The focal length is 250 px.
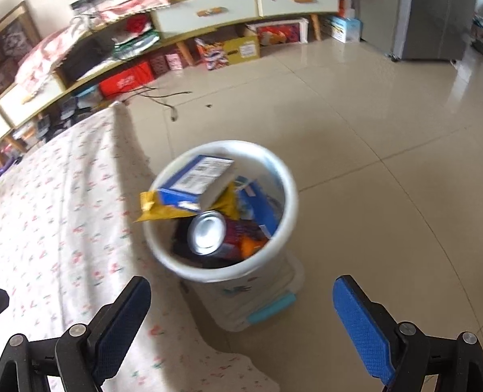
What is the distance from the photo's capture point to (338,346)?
421 mm

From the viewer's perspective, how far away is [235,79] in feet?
3.352

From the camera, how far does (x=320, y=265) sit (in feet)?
1.736

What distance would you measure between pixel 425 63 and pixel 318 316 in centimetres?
160.2

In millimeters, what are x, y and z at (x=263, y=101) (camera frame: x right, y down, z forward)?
(85, -360, 894)

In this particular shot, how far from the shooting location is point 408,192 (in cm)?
60.2

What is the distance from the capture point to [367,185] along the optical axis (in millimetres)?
633

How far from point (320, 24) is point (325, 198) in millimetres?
1282

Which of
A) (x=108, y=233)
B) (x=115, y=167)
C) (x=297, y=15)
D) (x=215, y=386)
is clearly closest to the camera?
(x=215, y=386)

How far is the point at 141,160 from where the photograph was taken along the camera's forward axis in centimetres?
50.3

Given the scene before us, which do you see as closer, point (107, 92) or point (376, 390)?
point (376, 390)

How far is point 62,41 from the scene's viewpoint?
29.69 inches

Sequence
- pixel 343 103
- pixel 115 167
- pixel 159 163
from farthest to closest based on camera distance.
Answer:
1. pixel 343 103
2. pixel 159 163
3. pixel 115 167

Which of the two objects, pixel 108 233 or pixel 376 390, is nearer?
pixel 108 233

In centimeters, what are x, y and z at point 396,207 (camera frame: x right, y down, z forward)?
(42.5, 2.6, 58.4)

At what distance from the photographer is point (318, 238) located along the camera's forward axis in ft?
1.858

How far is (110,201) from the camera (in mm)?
304

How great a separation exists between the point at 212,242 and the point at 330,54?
1.268 meters

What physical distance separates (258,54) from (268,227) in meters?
1.109

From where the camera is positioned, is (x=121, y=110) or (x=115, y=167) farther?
(x=121, y=110)

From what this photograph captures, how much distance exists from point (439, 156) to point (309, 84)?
59.4cm

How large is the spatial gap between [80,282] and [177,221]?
0.147m

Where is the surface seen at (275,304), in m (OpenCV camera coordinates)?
(0.057, 0.179, 0.383)
